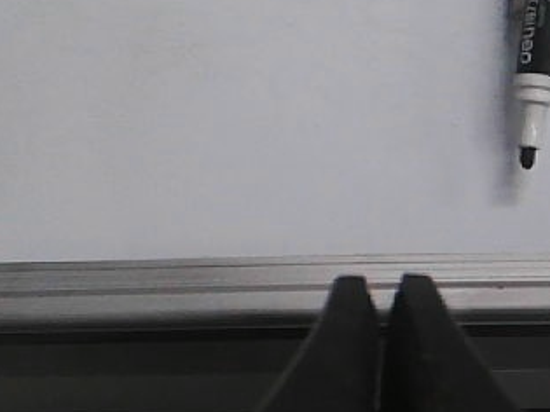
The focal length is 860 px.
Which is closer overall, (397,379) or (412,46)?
(397,379)

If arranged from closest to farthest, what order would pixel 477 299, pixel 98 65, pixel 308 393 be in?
pixel 308 393 < pixel 477 299 < pixel 98 65

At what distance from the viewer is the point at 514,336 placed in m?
0.281

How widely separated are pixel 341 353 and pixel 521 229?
0.652 feet

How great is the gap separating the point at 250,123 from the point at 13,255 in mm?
87

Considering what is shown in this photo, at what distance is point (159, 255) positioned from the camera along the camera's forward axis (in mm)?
291

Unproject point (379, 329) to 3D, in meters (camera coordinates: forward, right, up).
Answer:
(0.103, 0.012, -0.014)

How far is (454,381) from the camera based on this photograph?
87 millimetres

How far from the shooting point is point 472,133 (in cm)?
28.3

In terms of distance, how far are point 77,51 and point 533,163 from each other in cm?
15.7

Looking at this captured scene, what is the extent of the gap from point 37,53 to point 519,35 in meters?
0.164

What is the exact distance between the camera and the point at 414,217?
0.283 meters

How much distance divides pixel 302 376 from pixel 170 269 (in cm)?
20.5

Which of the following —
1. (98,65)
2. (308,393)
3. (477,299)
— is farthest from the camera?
(98,65)

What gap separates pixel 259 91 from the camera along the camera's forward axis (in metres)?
0.292

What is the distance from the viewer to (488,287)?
277 millimetres

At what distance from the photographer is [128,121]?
11.65 inches

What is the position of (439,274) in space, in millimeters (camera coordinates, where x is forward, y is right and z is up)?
(280, 53, -22)

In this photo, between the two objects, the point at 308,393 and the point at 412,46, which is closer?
the point at 308,393

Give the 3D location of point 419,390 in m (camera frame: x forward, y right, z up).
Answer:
(0.086, 0.014, -0.018)

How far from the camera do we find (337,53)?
0.290 metres

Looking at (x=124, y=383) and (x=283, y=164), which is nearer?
(x=283, y=164)

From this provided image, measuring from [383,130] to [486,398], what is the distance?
0.681 feet
